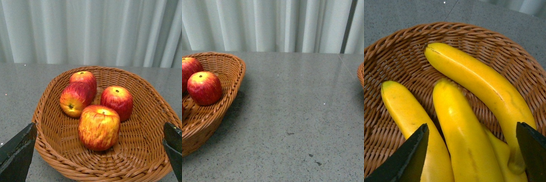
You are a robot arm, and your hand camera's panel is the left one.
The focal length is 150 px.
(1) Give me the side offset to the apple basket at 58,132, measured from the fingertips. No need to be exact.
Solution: left 6 cm
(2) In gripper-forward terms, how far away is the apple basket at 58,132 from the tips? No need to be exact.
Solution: 13 cm
